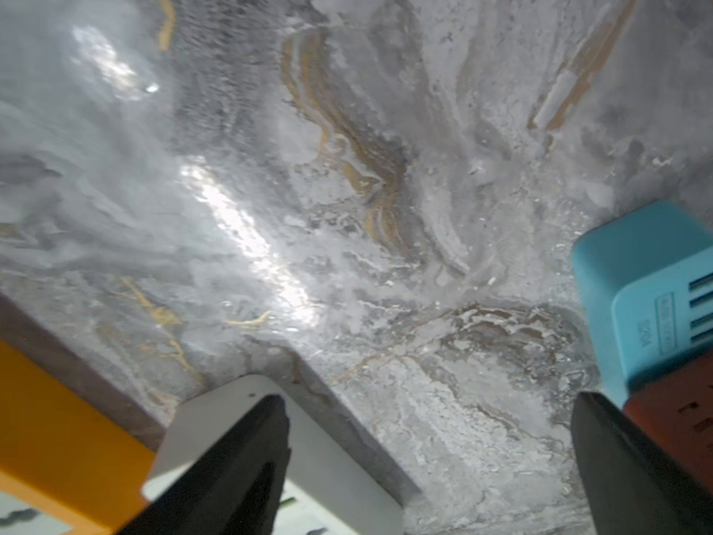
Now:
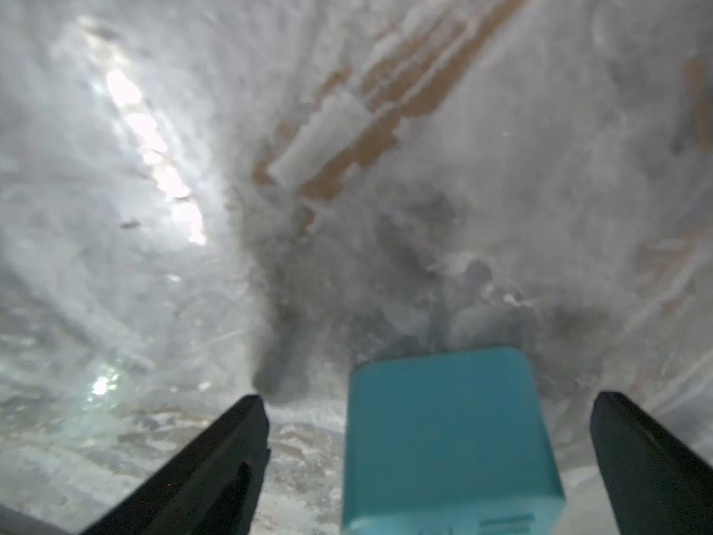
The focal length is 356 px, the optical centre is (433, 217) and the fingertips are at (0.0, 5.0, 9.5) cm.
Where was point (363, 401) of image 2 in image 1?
[584, 261]
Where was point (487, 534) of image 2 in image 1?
[695, 303]
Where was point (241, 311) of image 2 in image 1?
[515, 214]
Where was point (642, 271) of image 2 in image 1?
out of view
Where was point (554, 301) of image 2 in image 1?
[683, 155]
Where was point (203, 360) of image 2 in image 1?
[493, 258]
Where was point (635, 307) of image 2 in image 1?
out of view
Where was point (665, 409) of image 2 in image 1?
out of view
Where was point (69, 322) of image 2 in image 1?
[437, 245]
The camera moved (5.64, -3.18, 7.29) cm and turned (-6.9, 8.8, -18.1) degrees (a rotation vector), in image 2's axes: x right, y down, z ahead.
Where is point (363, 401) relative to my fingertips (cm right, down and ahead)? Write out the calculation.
Match in image 1: (584, 261)
Lens distortion: small
With the camera's turn undone = (584, 261) rotated by (6.9, -8.8, 18.1) degrees = (509, 251)
Parallax in y = 251 − 401 = -150 px
Pixels from centre = 251 − 217 = 34 px
Depth = (focal length × move down − pixels from centre × move ahead) ÷ parallax = (356 × (-3.18) − 34 × 7.29) ÷ (-150) = (-1132.08 − 247.86) ÷ (-150) = -1379.94 ÷ (-150) = 9.2 cm
Right of the camera ≈ -1.8 cm
Down from the camera ≈ 4.5 cm
Offset = (right, down, depth) − fingertips = (-1.8, 4.5, 9.2) − (0.0, 5.0, 9.5) = (-1.8, -0.5, -0.3) cm
Is that point where the fingertips would close? yes
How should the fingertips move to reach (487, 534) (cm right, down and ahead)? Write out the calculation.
Match in image 1: (695, 303)
Lens distortion: small
With the camera's turn undone = (695, 303) rotated by (6.9, -8.8, 18.1) degrees = (585, 314)
Parallax in y = 314 − 534 = -220 px
Pixels from centre = 314 − 217 = 97 px
Depth = (focal length × move down − pixels from centre × move ahead) ÷ parallax = (356 × (-3.18) − 97 × 7.29) ÷ (-220) = (-1132.08 − 707.13) ÷ (-220) = -1839.21 ÷ (-220) = 8.4 cm
Right of the camera ≈ 1.3 cm
Down from the camera ≈ 7.0 cm
Offset = (right, down, depth) − fingertips = (1.3, 7.0, 8.4) − (0.0, 5.0, 9.5) = (1.3, 2.0, -1.1) cm
Is that point where the fingertips would close? maybe
